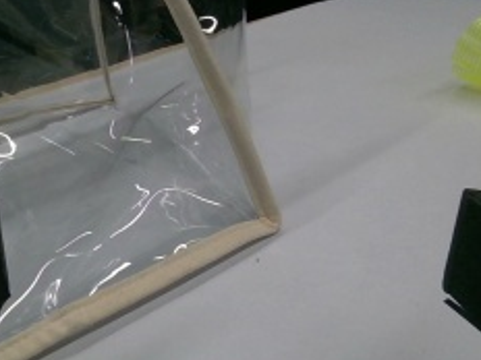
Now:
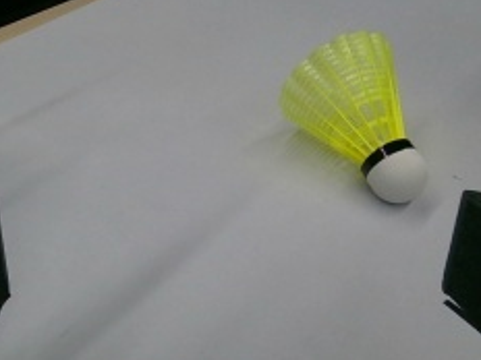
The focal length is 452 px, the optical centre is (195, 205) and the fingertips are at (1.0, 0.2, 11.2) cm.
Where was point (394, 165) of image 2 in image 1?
out of view
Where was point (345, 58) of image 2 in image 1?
out of view
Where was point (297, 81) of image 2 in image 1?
[472, 35]
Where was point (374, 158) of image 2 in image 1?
out of view
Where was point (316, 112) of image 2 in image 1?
out of view
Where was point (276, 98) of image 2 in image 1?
[451, 52]
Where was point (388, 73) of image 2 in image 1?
out of view
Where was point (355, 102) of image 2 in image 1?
out of view
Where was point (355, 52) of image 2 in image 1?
out of view
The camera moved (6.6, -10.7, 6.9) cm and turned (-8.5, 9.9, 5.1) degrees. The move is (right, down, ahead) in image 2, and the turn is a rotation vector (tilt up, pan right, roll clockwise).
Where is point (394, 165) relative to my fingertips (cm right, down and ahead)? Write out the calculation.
In image 1: out of view, so can't triangulate
Depth by eye: about 20.6 cm
Right of the camera = (x - centre x) * depth / focal length = (394 - 195) * 20.6 / 452 = 9.1 cm
Down from the camera = (y - centre y) * depth / focal length = (165 - 205) * 20.6 / 452 = -1.8 cm
From the fingertips = (right, down, depth) - fingertips = (9.1, -1.8, 20.6) - (1.0, 0.2, 11.2) = (8.1, -2.0, 9.4) cm
Between the fingers? no
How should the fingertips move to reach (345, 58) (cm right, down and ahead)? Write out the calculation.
In image 1: out of view, so can't triangulate
Depth by eye: about 21.9 cm
Right of the camera = (x - centre x) * depth / focal length = (345 - 195) * 21.9 / 452 = 7.3 cm
Down from the camera = (y - centre y) * depth / focal length = (58 - 205) * 21.9 / 452 = -7.1 cm
From the fingertips = (right, down, depth) - fingertips = (7.3, -7.1, 21.9) - (1.0, 0.2, 11.2) = (6.3, -7.3, 10.7) cm
Between the fingers? no
